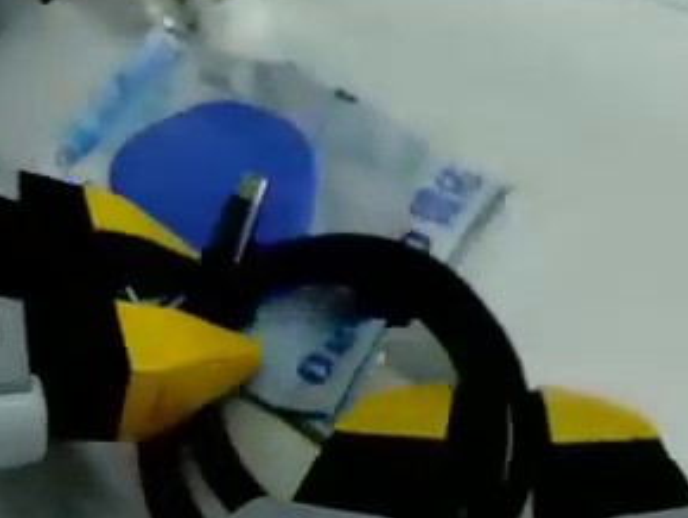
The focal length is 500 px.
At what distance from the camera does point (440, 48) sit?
23.8 centimetres

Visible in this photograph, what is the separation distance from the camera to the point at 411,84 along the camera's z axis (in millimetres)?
224

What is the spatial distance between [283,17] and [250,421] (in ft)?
0.78

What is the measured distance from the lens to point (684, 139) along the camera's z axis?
173 millimetres

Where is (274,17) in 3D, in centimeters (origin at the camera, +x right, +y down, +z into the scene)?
(-5.0, -14.5, 28.8)

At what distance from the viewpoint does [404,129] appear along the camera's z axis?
0.610 feet

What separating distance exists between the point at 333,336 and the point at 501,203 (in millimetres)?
69

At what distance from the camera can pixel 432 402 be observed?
97 mm

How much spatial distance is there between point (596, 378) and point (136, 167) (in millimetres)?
195

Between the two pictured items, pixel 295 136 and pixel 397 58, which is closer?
pixel 295 136

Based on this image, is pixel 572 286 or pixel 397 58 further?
pixel 397 58

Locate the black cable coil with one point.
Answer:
(421, 300)

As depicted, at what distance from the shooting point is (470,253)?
165 millimetres

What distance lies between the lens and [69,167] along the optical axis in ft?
0.74

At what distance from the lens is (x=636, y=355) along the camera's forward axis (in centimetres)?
13.1

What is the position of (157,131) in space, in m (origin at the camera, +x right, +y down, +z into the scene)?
(-0.089, -0.053, 0.218)

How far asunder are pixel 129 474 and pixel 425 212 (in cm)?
13.2

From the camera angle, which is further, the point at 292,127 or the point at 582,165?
the point at 292,127
